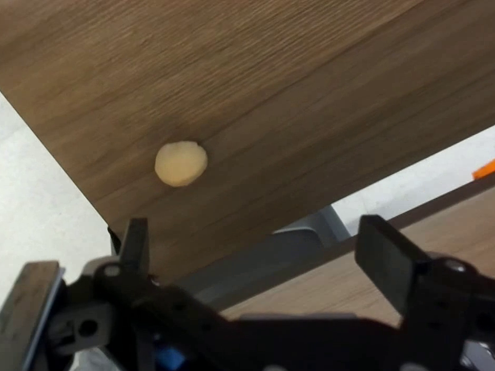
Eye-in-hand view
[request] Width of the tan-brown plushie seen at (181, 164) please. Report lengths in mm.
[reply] around 52 mm
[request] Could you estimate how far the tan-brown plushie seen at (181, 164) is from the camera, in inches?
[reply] around 14.3 in
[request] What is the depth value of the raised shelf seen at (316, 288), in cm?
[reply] around 32.1 cm
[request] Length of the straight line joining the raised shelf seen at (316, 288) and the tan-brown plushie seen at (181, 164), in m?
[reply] around 0.161 m
